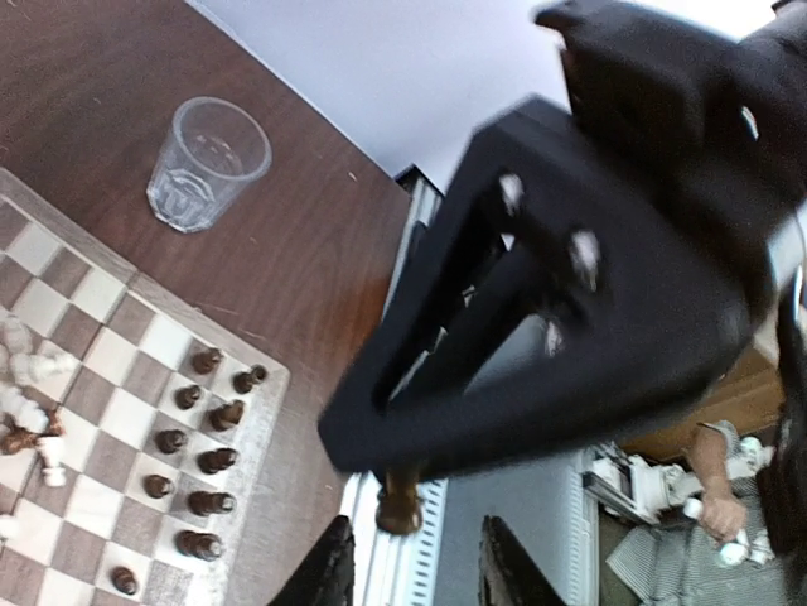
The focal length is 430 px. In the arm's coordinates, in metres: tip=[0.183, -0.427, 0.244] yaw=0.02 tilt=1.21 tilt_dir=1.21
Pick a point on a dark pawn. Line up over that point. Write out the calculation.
Dark pawn: pixel (203, 546)
Going straight down, the gripper lands at: (205, 540)
Offset right in the image ≈ -0.001 m
Offset up in the image ≈ -0.004 m
Image right, in the arm's axes = (cos(yaw), sin(yaw)) = (cos(0.02), sin(0.02)) = (1.000, 0.020)
Image up, in the arm's axes = (-sin(yaw), cos(yaw)) = (-0.020, 1.000)
Move = offset right · image right + offset up · image up = -0.001 · (1.000, 0.020) + (-0.004) · (-0.020, 1.000) = (-0.001, -0.004) m
New position = tip + move = (0.183, -0.427) + (-0.001, -0.004) = (0.182, -0.431) m
Length of the move = √((-0.001)² + (-0.004)²) = 0.004 m
Lined up already (within 0.02 m)? 0.004 < 0.02, so yes
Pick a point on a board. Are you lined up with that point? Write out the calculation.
Board: pixel (88, 306)
Going straight down, the gripper lands at: (205, 540)
Offset right in the image ≈ -0.107 m
Offset up in the image ≈ 0.122 m
Image right, in the arm's axes = (cos(yaw), sin(yaw)) = (cos(0.02), sin(0.02)) = (1.000, 0.020)
Image up, in the arm's axes = (-sin(yaw), cos(yaw)) = (-0.020, 1.000)
Move = offset right · image right + offset up · image up = -0.107 · (1.000, 0.020) + 0.122 · (-0.020, 1.000) = (-0.109, 0.120) m
New position = tip + move = (0.183, -0.427) + (-0.109, 0.120) = (0.074, -0.307) m
Length of the move = √((-0.109)² + 0.120²) = 0.162 m
Lined up (within 0.02 m)? 0.162 ≥ 0.02, so no
